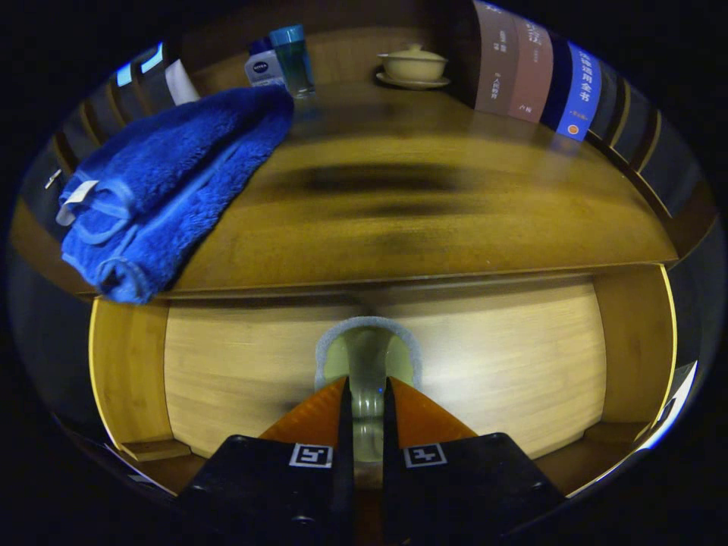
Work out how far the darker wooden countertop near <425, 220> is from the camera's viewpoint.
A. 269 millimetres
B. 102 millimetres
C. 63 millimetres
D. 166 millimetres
B.
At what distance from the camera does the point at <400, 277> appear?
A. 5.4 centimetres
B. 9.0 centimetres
B.
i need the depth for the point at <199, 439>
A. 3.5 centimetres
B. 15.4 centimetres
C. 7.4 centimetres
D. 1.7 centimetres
B.
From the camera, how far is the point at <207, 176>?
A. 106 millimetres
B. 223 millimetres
A.
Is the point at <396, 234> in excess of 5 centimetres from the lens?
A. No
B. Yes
B.
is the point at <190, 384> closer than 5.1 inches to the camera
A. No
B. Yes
A.
